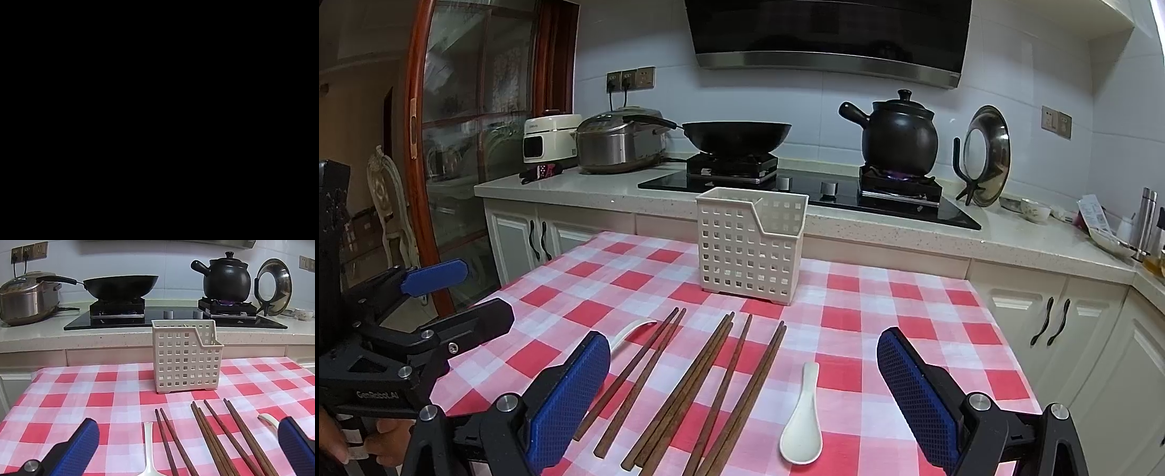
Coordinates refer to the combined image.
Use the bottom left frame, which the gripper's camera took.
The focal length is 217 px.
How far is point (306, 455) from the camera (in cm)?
7.8
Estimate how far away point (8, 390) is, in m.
0.562
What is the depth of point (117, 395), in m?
0.448
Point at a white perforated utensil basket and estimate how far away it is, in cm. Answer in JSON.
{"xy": [186, 357], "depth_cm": 44.7}
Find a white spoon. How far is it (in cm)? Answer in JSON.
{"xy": [150, 474], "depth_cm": 25.1}
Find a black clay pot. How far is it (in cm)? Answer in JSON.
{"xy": [227, 277], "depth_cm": 81.9}
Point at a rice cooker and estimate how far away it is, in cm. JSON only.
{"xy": [27, 298], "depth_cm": 65.5}
